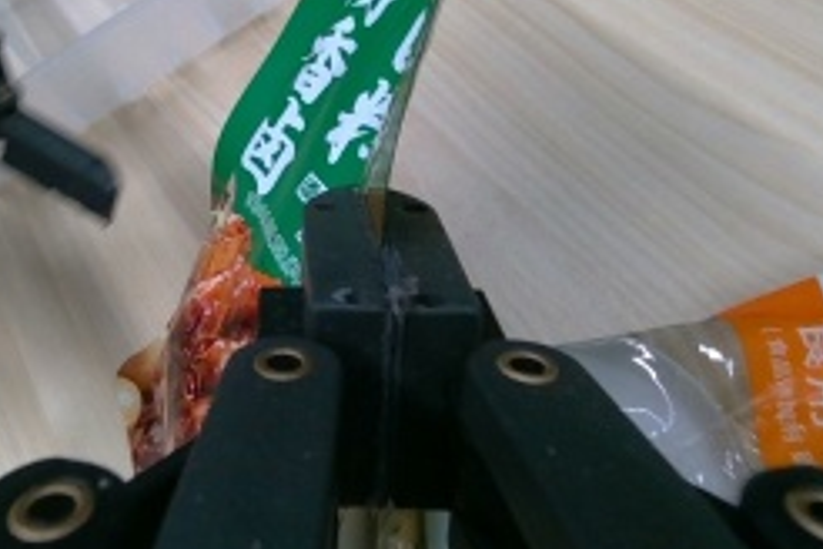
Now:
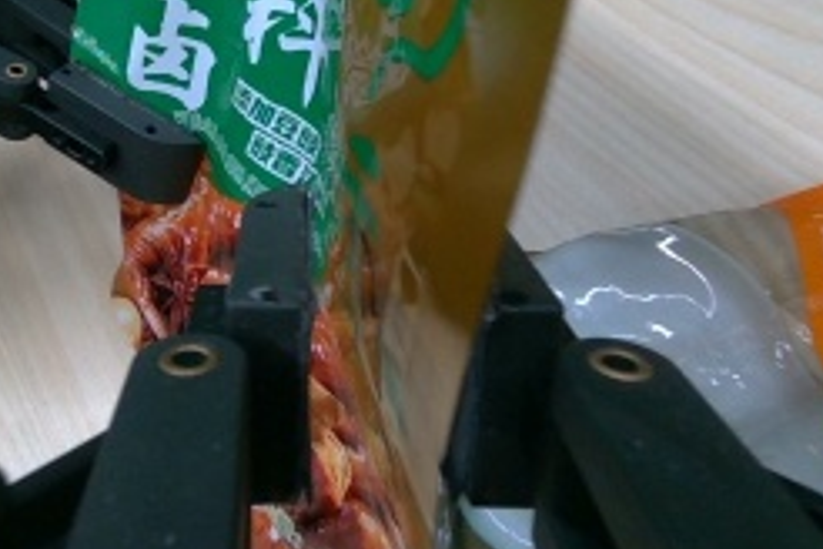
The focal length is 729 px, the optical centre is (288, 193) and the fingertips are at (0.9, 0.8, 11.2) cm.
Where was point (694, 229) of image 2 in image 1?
[653, 344]
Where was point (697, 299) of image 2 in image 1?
[656, 413]
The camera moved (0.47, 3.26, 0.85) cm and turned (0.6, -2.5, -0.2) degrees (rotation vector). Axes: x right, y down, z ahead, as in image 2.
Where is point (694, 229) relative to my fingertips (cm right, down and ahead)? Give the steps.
Same point in image 1: (653, 344)
Lens distortion: small
Without the rotation = (653, 344) rotated by (-0.6, 2.5, 0.2) degrees = (694, 357)
Disparity in y = 357 - 229 = 128 px
Pixels from centre = 357 - 193 = 164 px
Depth = (focal length × move down - pixels from centre × move ahead) / disparity = (729 × 3.26 - 164 × 0.85) / 128 = (2376.54 - 139.4) / 128 = 2237.14 / 128 = 17.5 cm
Right of the camera = (x - centre x) × depth / focal length = (694 - 288) × 17.5 / 729 = 9.7 cm
Down from the camera = (y - centre y) × depth / focal length = (229 - 193) × 17.5 / 729 = 0.9 cm
Offset = (right, down, depth) - fingertips = (9.7, 0.9, 17.5) - (0.9, 0.8, 11.2) = (8.8, 0.1, 6.3) cm
If I closed now, would that point be between the fingertips? no
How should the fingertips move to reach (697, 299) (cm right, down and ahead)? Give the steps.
Same point in image 1: (656, 413)
Lens distortion: small
Without the rotation = (656, 413) rotated by (-0.6, 2.5, 0.2) degrees = (697, 428)
Disparity in y = 428 - 299 = 129 px
Pixels from centre = 428 - 193 = 235 px
Depth = (focal length × move down - pixels from centre × move ahead) / disparity = (729 × 3.26 - 235 × 0.85) / 129 = (2376.54 - 199.75) / 129 = 2176.79 / 129 = 16.9 cm
Right of the camera = (x - centre x) × depth / focal length = (697 - 288) × 16.9 / 729 = 9.5 cm
Down from the camera = (y - centre y) × depth / focal length = (299 - 193) × 16.9 / 729 = 2.5 cm
Offset = (right, down, depth) - fingertips = (9.5, 2.5, 16.9) - (0.9, 0.8, 11.2) = (8.6, 1.7, 5.7) cm
If I closed now, would that point be between the fingertips? no
